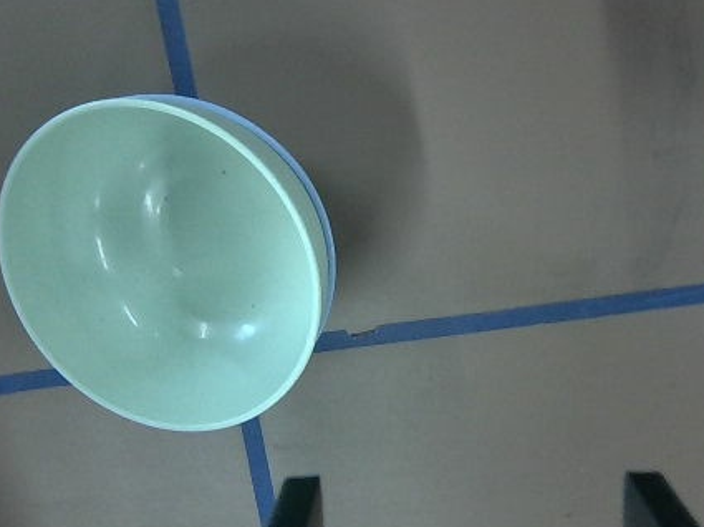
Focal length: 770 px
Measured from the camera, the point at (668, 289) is 35.0 cm away.
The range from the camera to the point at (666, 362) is 36.0 cm.
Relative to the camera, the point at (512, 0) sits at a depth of 32.2 cm.
